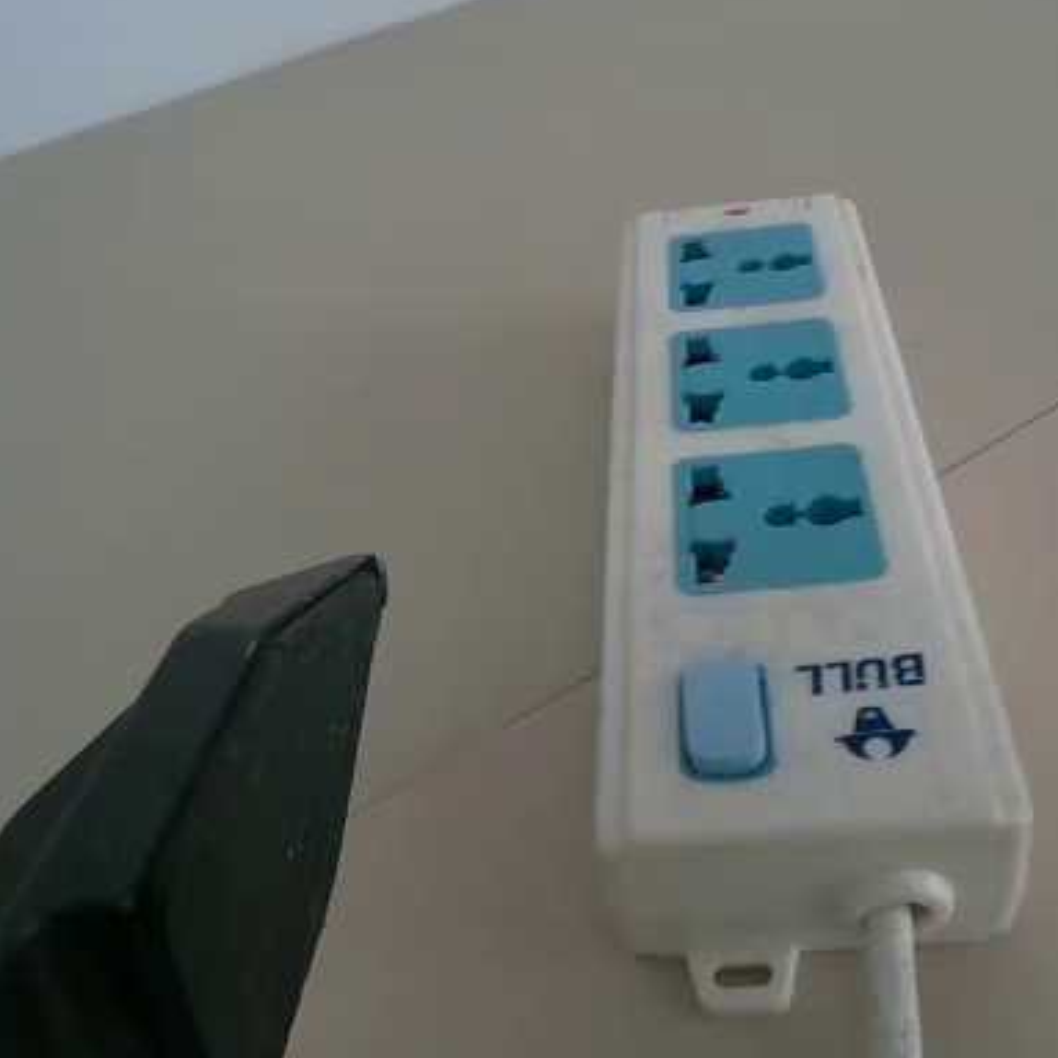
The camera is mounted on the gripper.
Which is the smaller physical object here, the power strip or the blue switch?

The blue switch.

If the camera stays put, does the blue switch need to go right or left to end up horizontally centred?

Left.

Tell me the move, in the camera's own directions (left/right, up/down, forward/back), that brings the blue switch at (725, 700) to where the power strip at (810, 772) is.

Right: 10 mm, down: 7 mm, back: 7 mm.

